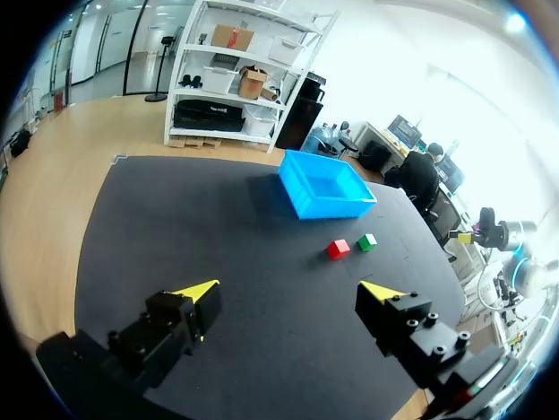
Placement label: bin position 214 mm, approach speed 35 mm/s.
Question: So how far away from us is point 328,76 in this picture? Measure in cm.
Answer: 181.8 cm

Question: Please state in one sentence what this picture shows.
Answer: The picture shows a dark work surface with a blue open container and two small cubes, viewed from above a pair of black grippers in a bright indoor workspace.

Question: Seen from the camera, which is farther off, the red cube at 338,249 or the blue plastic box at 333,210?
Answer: The blue plastic box

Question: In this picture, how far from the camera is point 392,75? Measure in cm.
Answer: 190.8 cm

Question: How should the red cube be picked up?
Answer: It should be grasped gently on two opposite sides and lifted straight up.

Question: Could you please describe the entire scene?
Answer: Two black grippers with yellow tips extend over a dark table that holds a blue open bin, a red cube and a green cube. Behind the table stands a white shelving unit holding boxes and other items. To the right, a person in dark clothing is seated near a desk with a monitor.

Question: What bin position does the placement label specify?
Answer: The label specifies a bin position of 214 mm.

